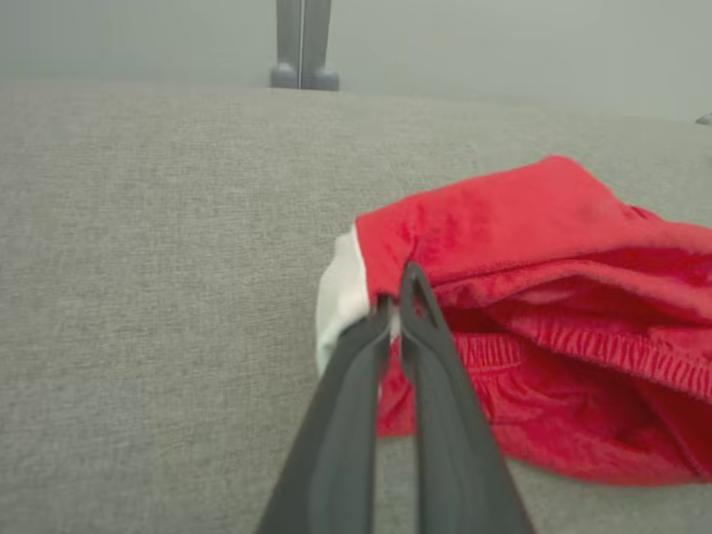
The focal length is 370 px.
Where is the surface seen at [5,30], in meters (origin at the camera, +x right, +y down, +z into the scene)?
(-0.445, -0.299, 0.448)

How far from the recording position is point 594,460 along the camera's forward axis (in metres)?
0.141

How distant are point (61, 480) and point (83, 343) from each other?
4.9 centimetres

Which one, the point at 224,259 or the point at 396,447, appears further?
the point at 224,259

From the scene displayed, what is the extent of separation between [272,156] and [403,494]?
0.194 metres

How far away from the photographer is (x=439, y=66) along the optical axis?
1.900 ft

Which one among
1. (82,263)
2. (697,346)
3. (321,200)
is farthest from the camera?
(321,200)

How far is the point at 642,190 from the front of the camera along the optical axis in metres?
0.275

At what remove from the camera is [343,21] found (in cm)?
50.7

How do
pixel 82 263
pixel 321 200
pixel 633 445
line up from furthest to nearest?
pixel 321 200, pixel 82 263, pixel 633 445

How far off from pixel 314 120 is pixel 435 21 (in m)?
0.404

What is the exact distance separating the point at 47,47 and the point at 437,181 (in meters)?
0.569

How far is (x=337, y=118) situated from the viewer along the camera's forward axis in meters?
0.265

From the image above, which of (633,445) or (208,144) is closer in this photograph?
(633,445)

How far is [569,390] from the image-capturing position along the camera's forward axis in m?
0.148

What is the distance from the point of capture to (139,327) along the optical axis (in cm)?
15.6

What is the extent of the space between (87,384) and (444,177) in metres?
0.216

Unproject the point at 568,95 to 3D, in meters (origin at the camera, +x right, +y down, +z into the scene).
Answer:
(0.421, -0.342, 0.664)

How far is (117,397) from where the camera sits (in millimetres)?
140

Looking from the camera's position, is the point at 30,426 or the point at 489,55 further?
the point at 489,55

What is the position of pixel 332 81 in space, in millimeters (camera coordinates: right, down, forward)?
(-37, -301, 576)

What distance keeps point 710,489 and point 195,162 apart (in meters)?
0.314

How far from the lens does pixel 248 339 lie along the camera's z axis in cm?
15.9
